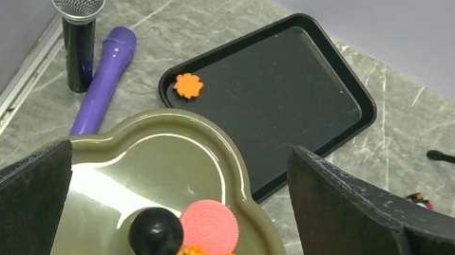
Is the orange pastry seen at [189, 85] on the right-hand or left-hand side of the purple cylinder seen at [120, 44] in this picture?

right

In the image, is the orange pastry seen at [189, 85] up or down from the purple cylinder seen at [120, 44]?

down

